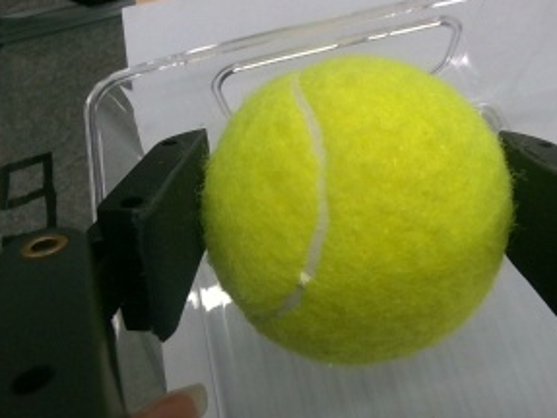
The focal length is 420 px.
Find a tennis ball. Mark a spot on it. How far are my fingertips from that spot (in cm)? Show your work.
Where the fingertips would meet: at (342, 178), depth ≈ 10.8 cm
Tennis ball: at (356, 199), depth ≈ 7.8 cm
Forward = object depth − fingertip depth = 7.8 − 10.8 = -3.0 cm
Right of the fingertips ≈ 0.1 cm
Down from the fingertips ≈ 0.5 cm
Straight-line distance = √(forward² + right² + down²) = √((-3.0)² + 0.1² + 0.5²) = 3.0 cm
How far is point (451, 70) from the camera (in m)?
0.21
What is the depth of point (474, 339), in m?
0.16
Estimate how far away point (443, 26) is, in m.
0.22
